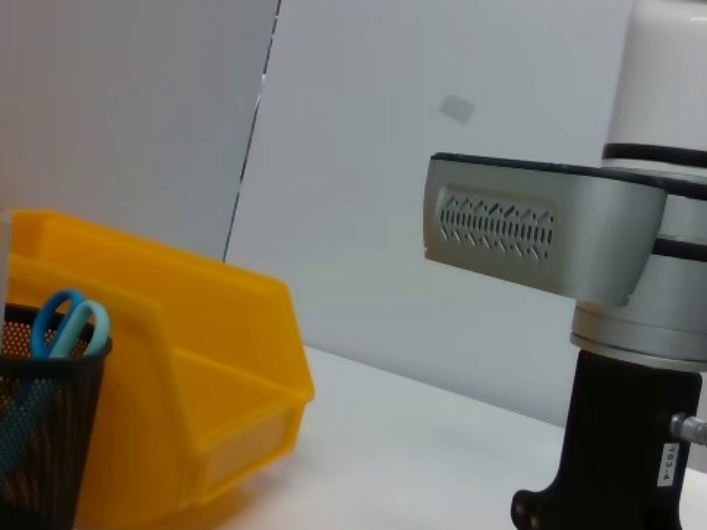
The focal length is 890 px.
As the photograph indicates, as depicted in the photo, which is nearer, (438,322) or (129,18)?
(129,18)

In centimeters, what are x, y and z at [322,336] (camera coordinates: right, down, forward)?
(-3.1, 7.2, 89.9)

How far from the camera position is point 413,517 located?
1.791 ft

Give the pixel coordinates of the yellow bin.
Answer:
(186,375)

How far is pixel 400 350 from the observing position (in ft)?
2.882

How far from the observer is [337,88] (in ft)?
2.857

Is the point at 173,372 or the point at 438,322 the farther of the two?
the point at 438,322

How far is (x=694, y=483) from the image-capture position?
29.51 inches

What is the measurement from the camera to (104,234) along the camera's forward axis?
1.892 feet

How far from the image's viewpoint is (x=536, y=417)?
2.768ft

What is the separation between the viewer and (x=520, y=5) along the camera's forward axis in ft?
2.689

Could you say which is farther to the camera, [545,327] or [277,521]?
[545,327]

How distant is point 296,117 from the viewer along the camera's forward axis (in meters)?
0.884

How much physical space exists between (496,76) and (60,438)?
1.917 ft

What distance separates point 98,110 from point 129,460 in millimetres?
314

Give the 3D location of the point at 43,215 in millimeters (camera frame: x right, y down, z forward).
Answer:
(-204, -32, 582)

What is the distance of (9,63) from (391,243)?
422mm

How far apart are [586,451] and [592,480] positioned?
0.037 feet
